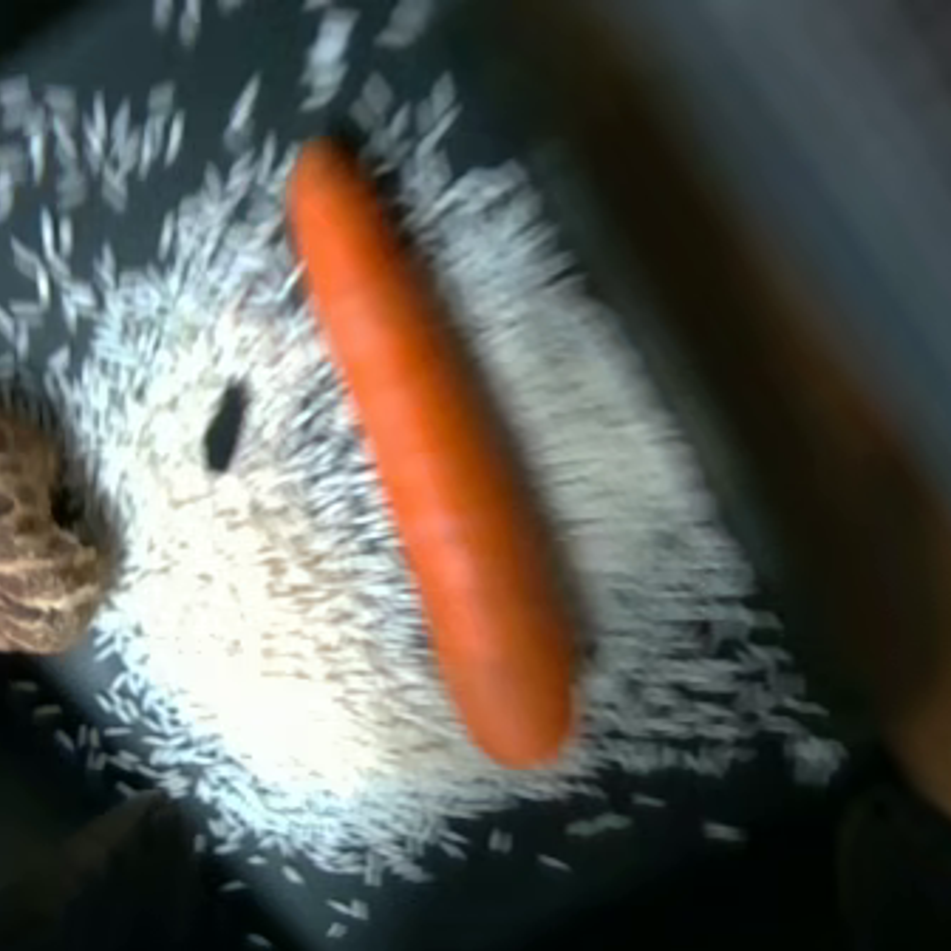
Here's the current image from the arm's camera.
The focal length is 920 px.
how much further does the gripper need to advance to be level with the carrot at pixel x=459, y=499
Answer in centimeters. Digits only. 10.7
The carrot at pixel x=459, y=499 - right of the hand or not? No.
